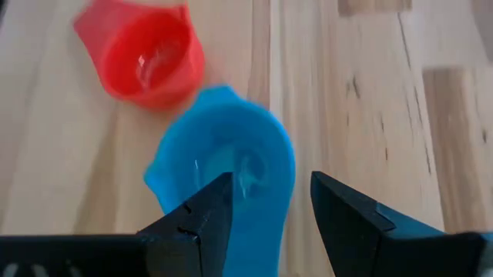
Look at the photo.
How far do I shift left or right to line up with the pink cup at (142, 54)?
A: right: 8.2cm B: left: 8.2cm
B
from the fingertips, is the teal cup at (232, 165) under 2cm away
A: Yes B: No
B
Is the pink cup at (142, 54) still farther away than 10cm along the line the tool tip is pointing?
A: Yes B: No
B
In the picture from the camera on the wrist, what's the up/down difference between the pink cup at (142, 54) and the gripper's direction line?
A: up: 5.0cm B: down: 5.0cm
A
